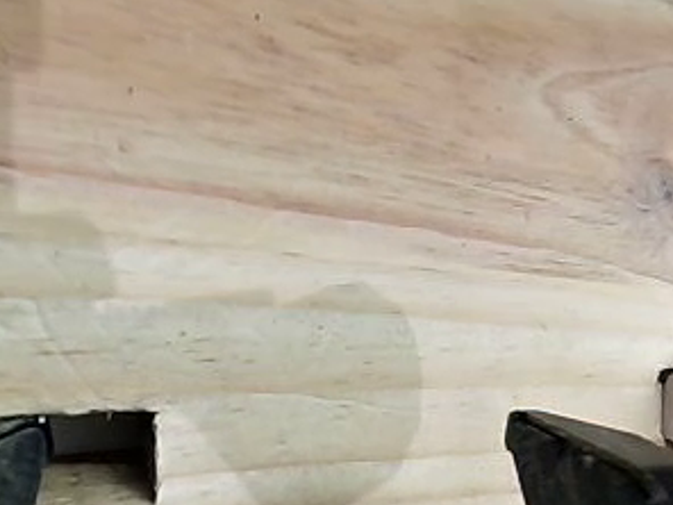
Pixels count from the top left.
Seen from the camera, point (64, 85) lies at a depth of 10.3 cm.
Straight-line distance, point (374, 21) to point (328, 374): 6.2 cm.
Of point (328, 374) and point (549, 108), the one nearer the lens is point (328, 374).
